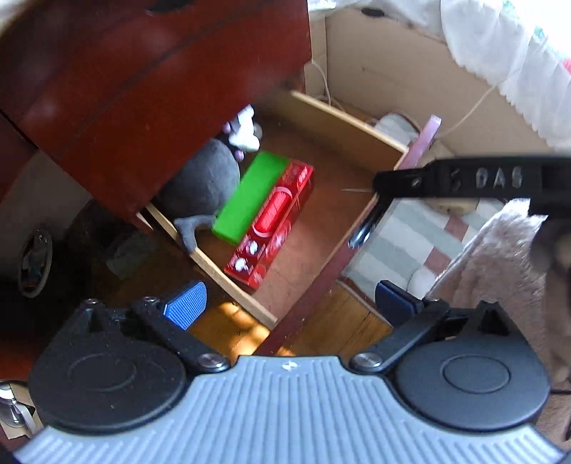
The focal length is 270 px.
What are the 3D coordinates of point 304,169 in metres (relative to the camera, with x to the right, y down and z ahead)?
(0.024, -0.100, 0.383)

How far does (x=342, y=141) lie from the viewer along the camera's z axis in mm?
397

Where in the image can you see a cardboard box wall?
[410,82]

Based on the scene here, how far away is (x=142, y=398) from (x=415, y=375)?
0.213 ft

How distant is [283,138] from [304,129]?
0.131ft

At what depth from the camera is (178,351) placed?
0.07 meters

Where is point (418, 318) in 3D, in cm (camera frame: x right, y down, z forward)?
(4.7, 2.9, 8.5)

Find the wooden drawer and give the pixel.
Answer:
(342, 125)

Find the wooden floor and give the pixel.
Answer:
(331,321)

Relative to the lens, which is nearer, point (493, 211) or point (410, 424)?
point (410, 424)

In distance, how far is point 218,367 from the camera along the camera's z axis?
0.206 ft

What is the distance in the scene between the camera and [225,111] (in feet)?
0.97

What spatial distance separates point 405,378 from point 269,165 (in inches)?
15.09

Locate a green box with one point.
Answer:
(253, 192)

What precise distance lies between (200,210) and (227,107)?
14.3 centimetres

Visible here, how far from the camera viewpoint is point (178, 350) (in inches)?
2.72

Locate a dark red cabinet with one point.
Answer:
[135, 93]

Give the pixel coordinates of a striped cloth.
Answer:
[403,246]

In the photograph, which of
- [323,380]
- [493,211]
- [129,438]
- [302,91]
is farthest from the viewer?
[493,211]

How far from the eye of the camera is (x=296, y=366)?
0.210 feet

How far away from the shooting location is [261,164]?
404mm

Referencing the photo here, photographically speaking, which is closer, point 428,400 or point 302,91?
point 428,400

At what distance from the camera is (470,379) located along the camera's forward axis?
48 mm
